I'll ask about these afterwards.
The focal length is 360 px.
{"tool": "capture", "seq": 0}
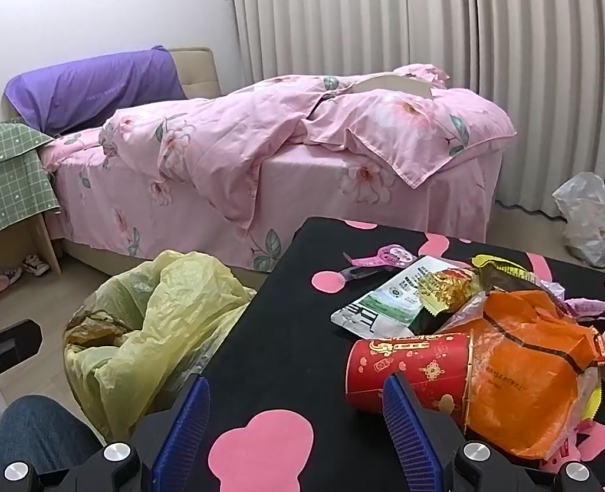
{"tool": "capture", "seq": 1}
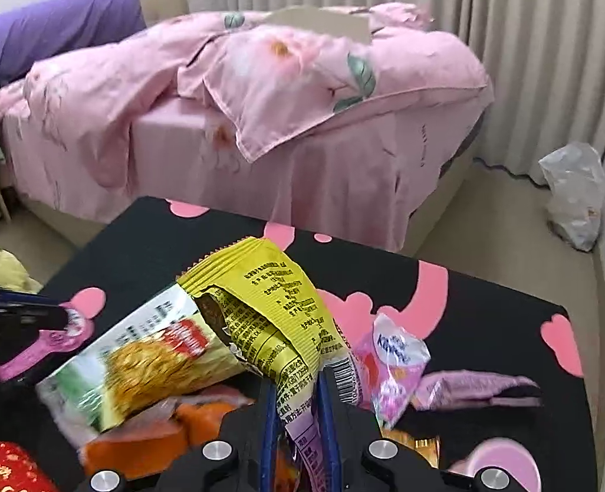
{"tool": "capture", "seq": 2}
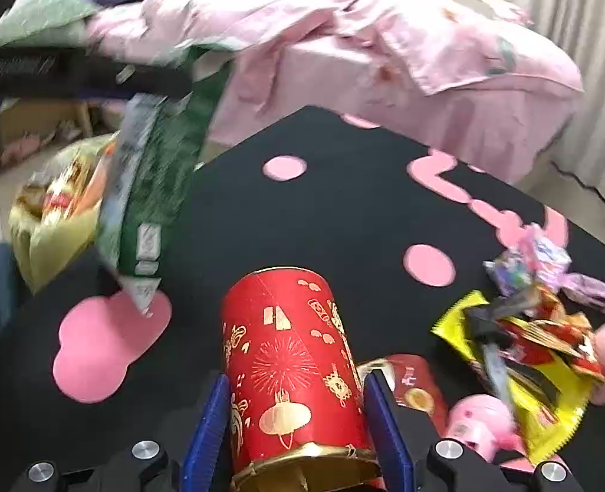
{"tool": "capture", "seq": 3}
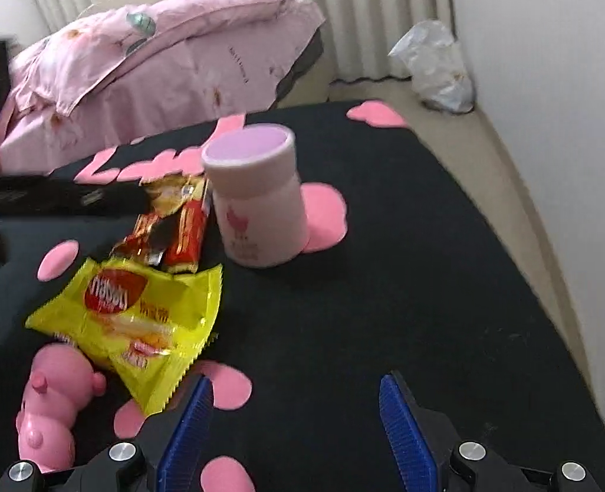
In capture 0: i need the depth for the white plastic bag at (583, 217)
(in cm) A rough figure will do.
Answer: I'd estimate 135 cm.
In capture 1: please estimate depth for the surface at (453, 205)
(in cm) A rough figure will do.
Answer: Its depth is about 149 cm.
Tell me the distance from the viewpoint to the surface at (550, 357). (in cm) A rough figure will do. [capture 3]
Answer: That's 13 cm.
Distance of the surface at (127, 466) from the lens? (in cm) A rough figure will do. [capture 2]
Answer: That's 6 cm.
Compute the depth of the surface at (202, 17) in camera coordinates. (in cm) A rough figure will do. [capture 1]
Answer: Roughly 62 cm.
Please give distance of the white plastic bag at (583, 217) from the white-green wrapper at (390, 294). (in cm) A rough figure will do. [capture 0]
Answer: 162 cm or so.
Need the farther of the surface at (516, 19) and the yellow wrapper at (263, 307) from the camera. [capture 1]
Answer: The surface at (516, 19) is farther.
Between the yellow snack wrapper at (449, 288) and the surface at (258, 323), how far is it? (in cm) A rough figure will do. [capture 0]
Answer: Around 18 cm.
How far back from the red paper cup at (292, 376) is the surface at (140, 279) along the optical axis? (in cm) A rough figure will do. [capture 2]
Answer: About 10 cm.
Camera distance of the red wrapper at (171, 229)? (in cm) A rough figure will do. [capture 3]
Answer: The depth is 21 cm.
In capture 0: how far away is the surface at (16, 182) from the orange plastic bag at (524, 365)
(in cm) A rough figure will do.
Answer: Estimated: 183 cm.
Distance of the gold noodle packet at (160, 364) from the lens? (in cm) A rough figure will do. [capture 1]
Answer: I'd estimate 19 cm.
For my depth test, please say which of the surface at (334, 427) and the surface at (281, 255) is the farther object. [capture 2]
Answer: The surface at (281, 255) lies farther out.
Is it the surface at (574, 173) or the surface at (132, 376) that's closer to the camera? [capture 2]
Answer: the surface at (132, 376)
